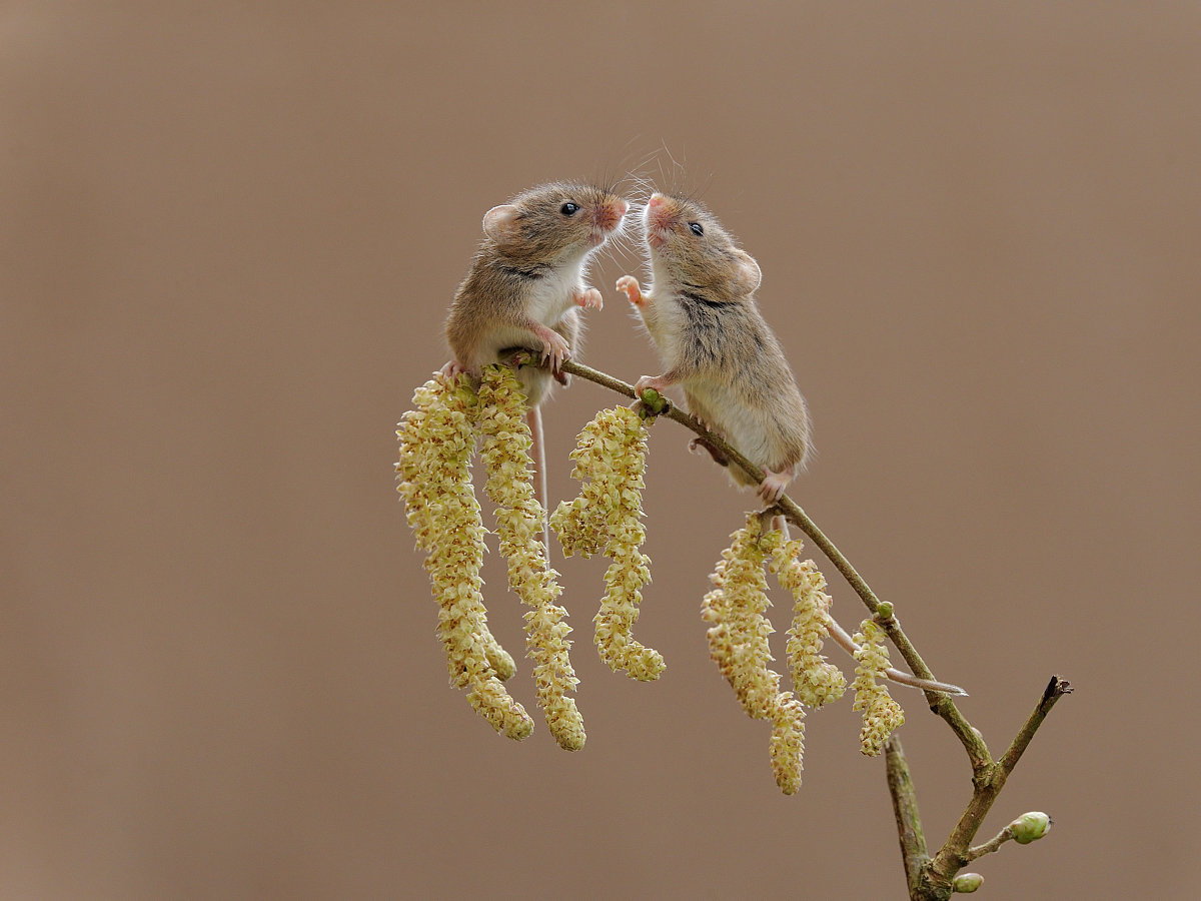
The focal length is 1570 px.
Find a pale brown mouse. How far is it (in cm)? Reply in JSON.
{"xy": [530, 287], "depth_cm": 26.5}
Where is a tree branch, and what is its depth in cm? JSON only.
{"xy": [825, 548], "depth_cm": 24.3}
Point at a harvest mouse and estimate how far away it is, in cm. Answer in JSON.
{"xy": [726, 355], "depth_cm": 26.4}
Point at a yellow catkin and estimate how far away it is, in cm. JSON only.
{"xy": [526, 551], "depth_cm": 24.1}
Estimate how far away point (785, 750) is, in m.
0.240
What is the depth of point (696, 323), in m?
0.265
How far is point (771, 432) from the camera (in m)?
0.267
